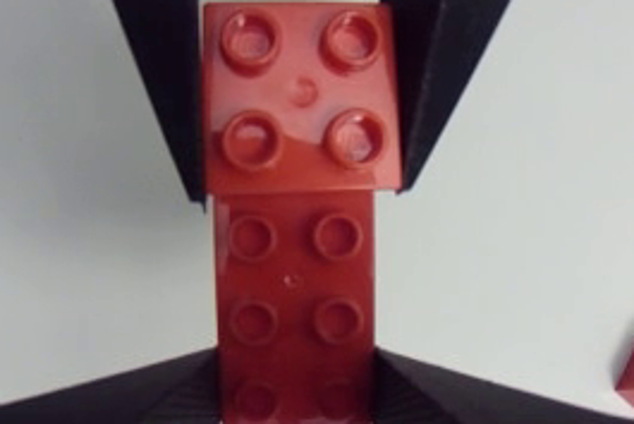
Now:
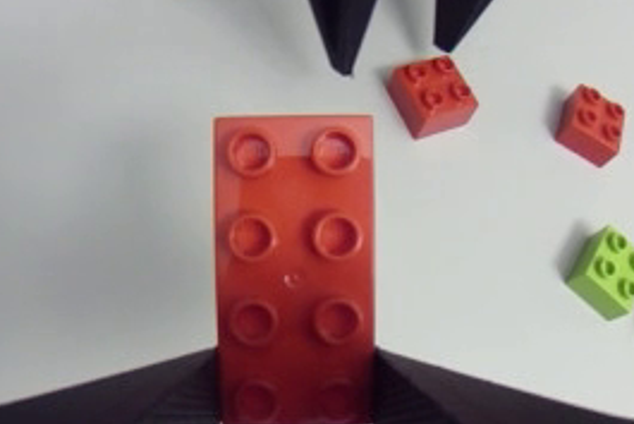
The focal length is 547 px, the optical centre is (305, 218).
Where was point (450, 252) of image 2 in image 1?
out of view
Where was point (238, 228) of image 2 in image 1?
moved
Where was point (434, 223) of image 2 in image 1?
out of view
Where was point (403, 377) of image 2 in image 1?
on the gripper
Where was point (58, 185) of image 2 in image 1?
[51, 373]
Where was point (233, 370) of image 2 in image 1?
on the gripper
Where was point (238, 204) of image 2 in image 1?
moved
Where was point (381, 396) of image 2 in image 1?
on the gripper
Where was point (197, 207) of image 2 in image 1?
out of view
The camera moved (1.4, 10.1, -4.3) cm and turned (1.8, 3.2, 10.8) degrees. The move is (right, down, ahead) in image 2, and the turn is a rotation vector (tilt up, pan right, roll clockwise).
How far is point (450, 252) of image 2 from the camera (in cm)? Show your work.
Match in image 1: out of view, so can't triangulate
Depth by eye ≈ 23.7 cm
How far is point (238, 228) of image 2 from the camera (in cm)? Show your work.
Match in image 1: it moved, so can't triangulate
Depth by eye ≈ 10.8 cm
